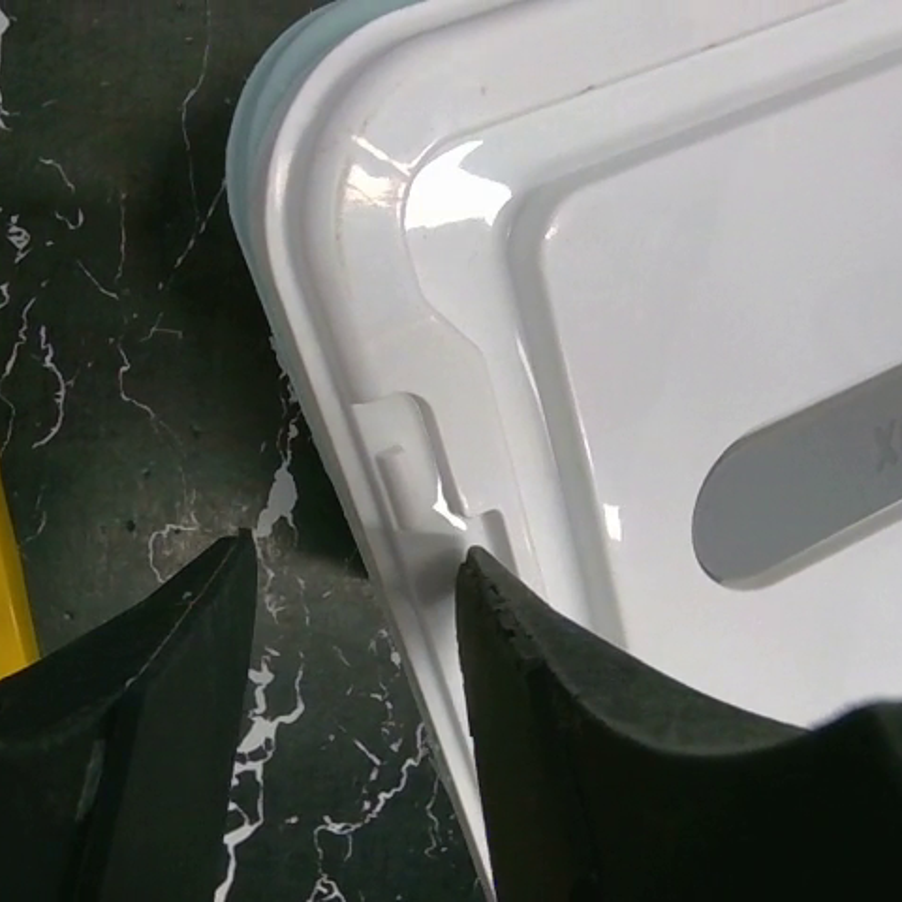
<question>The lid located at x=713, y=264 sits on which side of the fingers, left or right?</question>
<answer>Right.</answer>
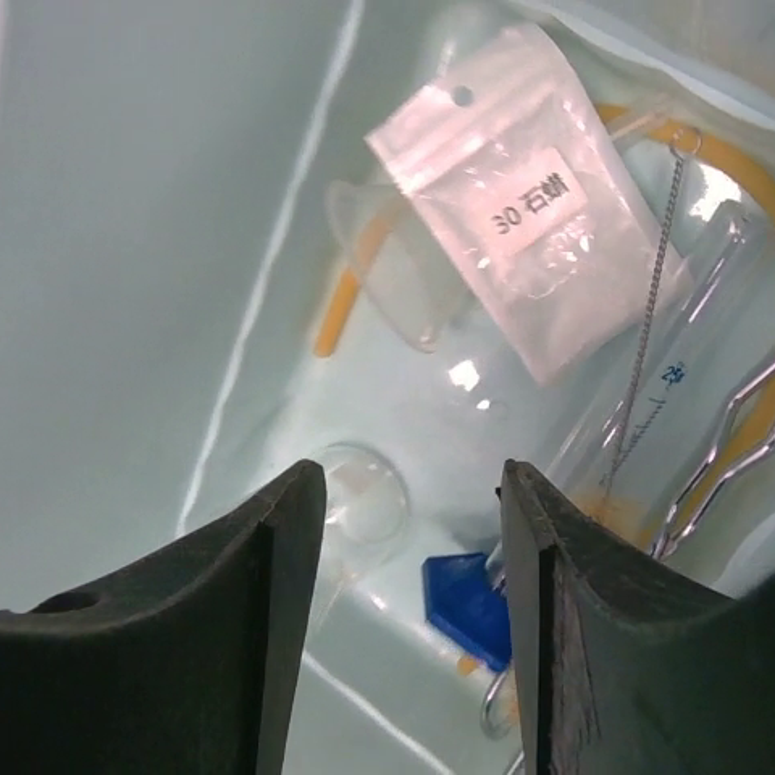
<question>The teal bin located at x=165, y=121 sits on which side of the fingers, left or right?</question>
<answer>Left.</answer>
